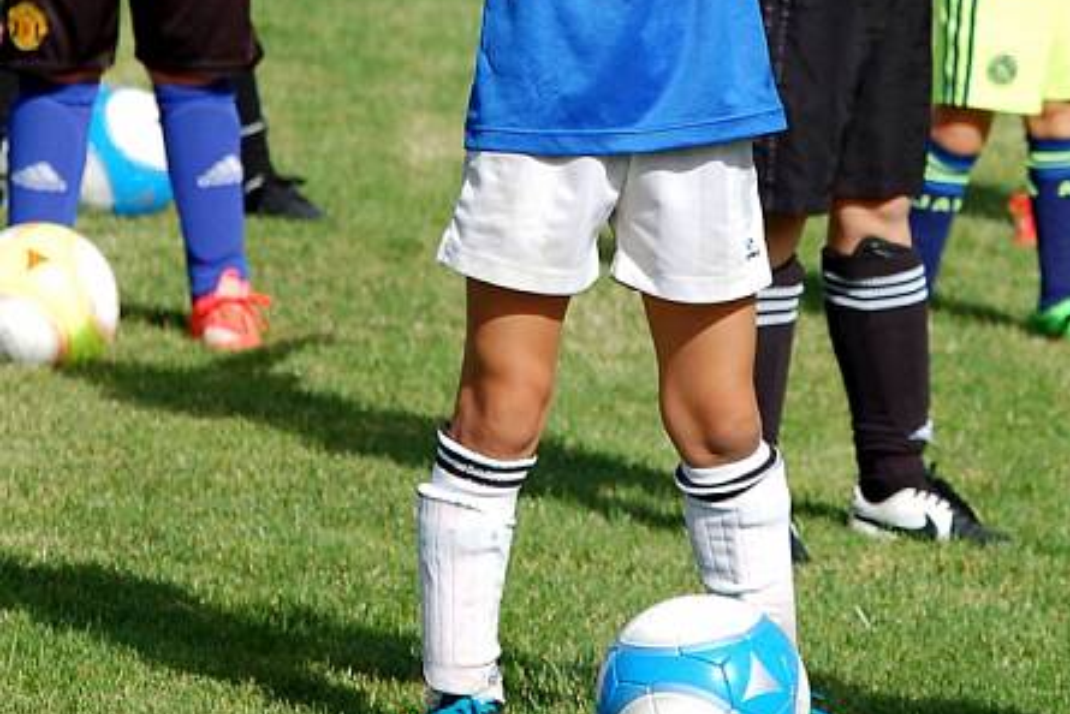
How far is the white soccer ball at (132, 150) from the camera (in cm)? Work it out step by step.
Edges: (126, 85), (126, 217)
Physical size ≈ 31.4 cm
Size in pixels = 217 - 85 = 132 px
Focal length ≈ 6260 px
Depth = focal length * physical size / size in pixels = 6260 * 31.4 / 132 = 1489.1 cm
